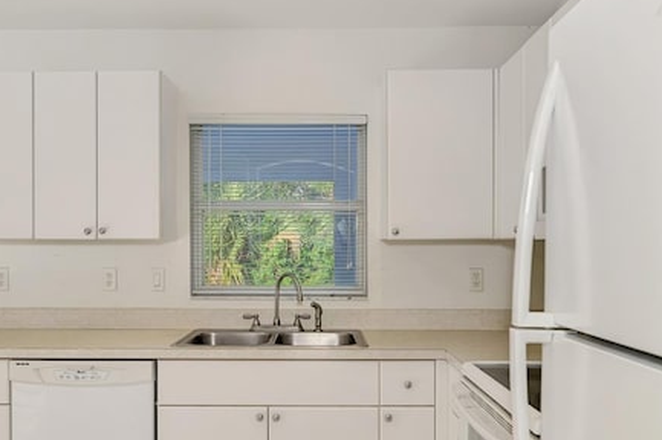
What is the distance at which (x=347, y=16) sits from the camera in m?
3.04

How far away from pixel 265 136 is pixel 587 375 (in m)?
2.53

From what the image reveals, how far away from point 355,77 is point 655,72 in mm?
2529

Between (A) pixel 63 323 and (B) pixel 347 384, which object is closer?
(B) pixel 347 384

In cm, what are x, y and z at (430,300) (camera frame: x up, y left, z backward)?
(-40, -49, -315)

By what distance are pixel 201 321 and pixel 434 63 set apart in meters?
1.72

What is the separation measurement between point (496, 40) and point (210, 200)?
5.32 feet

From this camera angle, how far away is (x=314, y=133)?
3226 mm

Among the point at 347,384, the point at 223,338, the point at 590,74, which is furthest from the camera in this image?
the point at 223,338

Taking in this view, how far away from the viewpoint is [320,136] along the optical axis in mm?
3228

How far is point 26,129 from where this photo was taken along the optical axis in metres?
2.84

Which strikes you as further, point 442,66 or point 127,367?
point 442,66

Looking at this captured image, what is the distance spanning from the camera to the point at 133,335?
2.86 m

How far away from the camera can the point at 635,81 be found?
78 cm

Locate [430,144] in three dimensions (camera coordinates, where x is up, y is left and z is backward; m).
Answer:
(0.33, -0.44, -2.86)

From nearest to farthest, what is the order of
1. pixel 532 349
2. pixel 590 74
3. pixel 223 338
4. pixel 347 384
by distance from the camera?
pixel 590 74 < pixel 532 349 < pixel 347 384 < pixel 223 338

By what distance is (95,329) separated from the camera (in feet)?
10.0

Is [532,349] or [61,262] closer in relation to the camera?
[532,349]

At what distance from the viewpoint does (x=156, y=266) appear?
123 inches

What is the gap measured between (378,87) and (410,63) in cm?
20

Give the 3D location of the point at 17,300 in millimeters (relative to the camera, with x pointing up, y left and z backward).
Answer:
(-399, 1558, -3102)

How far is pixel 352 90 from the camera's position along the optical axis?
3196mm

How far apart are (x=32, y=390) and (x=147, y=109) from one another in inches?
50.8
